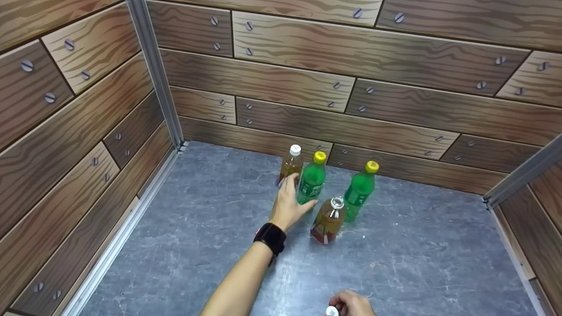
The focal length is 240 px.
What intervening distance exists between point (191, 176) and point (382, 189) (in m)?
0.67

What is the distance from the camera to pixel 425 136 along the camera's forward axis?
753 millimetres

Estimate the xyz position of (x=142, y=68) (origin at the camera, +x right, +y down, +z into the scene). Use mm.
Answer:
(-383, -251, 706)

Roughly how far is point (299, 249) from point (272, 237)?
0.18 m

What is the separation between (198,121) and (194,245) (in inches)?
16.96

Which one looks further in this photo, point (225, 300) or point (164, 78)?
point (164, 78)

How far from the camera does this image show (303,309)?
0.58 meters

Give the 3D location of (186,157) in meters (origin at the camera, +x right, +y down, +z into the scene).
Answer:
(-0.322, 0.016, 0.897)

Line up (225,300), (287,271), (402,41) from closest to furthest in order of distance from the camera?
(225,300) < (402,41) < (287,271)

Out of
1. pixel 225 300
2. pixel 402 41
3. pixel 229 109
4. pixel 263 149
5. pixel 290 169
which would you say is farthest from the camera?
pixel 263 149

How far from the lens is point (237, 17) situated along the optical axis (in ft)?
2.00

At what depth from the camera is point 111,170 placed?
0.66 m

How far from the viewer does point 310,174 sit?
0.65 m

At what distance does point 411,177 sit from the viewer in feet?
2.87

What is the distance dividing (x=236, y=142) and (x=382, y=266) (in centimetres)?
62.0

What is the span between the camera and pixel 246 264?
49.6 centimetres

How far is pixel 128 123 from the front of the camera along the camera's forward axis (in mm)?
694

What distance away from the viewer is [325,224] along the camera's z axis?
2.047 feet

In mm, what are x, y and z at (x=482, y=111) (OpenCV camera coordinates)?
(585, -116, 663)

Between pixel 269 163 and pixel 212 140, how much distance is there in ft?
0.81

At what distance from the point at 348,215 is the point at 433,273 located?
0.862ft

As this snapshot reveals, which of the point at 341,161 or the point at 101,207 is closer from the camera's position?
the point at 101,207

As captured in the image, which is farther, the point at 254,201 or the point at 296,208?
the point at 254,201
